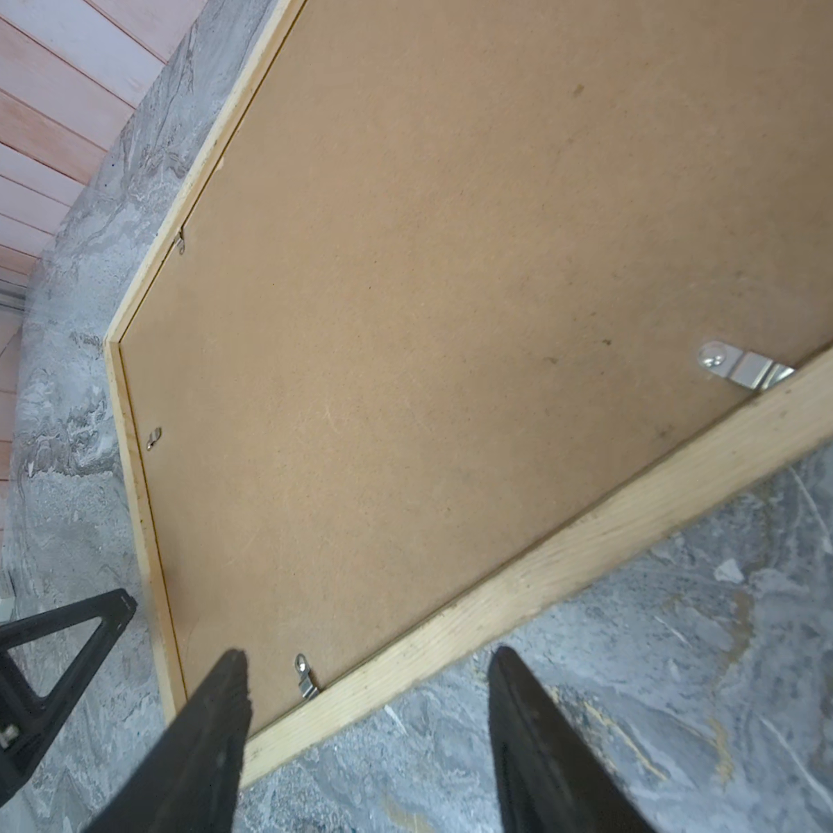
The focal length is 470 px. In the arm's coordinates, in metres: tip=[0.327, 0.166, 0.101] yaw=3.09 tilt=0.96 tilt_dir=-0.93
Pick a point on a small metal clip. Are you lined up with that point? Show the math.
Small metal clip: at (724, 359)
Going straight down, the gripper lands at: (519, 616)
Gap right in the picture ≈ 0.062 m
Gap up in the picture ≈ 0.066 m
Picture right, in the arm's axes = (cos(yaw), sin(yaw)) = (cos(3.09), sin(3.09)) = (-0.999, 0.052)
Picture up, in the arm's axes = (-sin(yaw), cos(yaw)) = (-0.052, -0.999)
Move = gap right × picture right + gap up × picture up = 0.062 × (-0.999, 0.052) + 0.066 × (-0.052, -0.999) = (-0.065, -0.063) m
Goal = tip + move = (0.327, 0.166) + (-0.065, -0.063) = (0.262, 0.103) m
Length of the move = √((-0.065)² + (-0.063)²) = 0.091 m
Lined up (within 0.02 m)? 0.091 ≥ 0.02, so no
